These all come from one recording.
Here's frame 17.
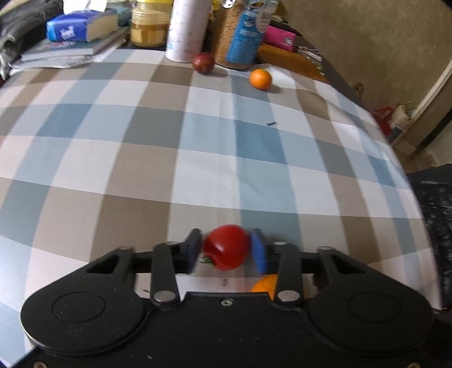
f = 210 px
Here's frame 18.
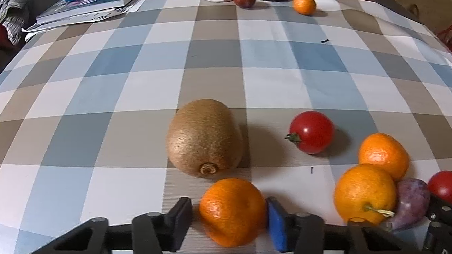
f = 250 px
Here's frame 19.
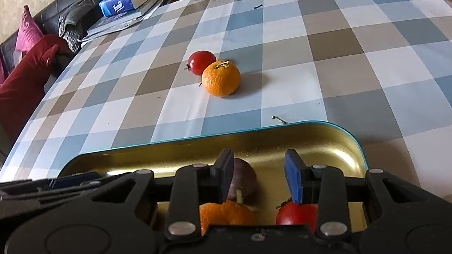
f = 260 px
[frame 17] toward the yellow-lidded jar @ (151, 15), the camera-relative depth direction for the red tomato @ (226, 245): farther
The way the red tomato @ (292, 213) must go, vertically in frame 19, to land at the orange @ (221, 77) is up.
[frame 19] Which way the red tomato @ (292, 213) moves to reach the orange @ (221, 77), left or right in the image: left.
